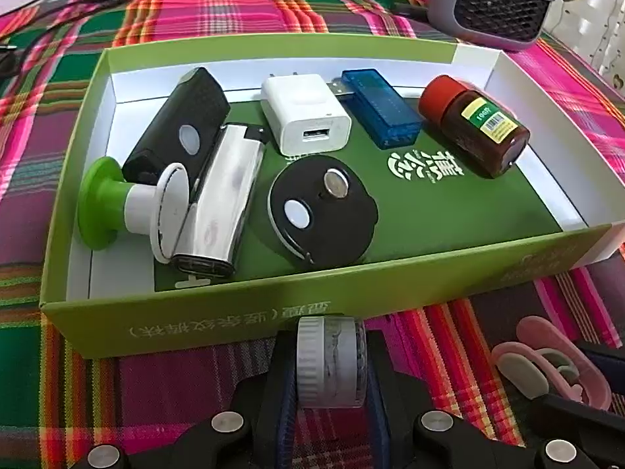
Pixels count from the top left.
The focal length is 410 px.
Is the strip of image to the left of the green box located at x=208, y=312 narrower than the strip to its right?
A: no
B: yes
B

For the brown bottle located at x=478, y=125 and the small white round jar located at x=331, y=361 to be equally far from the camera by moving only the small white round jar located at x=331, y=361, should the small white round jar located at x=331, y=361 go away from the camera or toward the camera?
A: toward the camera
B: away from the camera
B

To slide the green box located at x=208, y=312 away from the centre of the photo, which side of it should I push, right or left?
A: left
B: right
B

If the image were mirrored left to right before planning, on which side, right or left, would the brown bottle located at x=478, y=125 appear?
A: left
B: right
A

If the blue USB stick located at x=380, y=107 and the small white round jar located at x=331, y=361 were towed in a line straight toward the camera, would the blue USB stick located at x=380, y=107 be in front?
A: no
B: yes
A

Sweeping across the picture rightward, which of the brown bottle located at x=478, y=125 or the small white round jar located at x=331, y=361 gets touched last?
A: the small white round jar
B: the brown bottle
B

